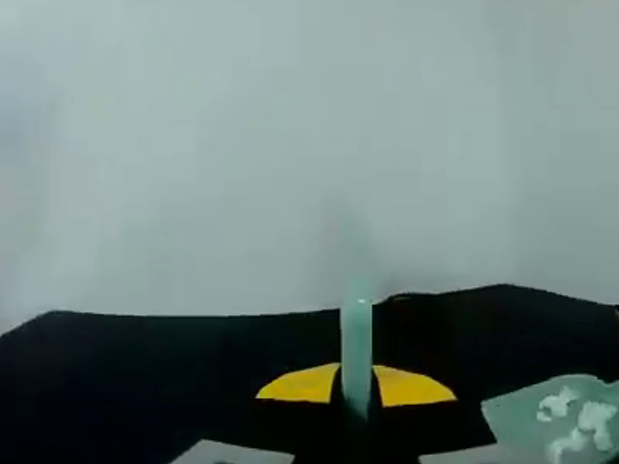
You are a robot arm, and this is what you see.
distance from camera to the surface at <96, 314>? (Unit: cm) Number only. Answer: 61.0
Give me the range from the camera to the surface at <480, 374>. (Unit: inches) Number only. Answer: 13.8
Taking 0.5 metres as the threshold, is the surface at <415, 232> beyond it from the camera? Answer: yes
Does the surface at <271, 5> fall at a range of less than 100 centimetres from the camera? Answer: yes
